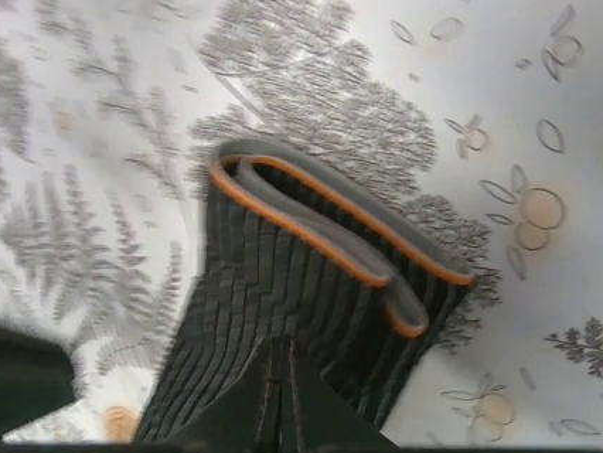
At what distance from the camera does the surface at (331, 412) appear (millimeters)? 89 millimetres from the camera.
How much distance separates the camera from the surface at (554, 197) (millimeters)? Approximately 142 millimetres.
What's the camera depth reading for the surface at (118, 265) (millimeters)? Estimated at 248 millimetres.
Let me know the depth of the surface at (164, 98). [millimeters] 212 millimetres from the camera.
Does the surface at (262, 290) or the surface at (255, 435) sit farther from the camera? The surface at (262, 290) is more distant.
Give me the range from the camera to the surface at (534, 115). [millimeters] Depth: 141 millimetres.
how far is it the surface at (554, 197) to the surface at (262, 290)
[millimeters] Looks like 82 millimetres.
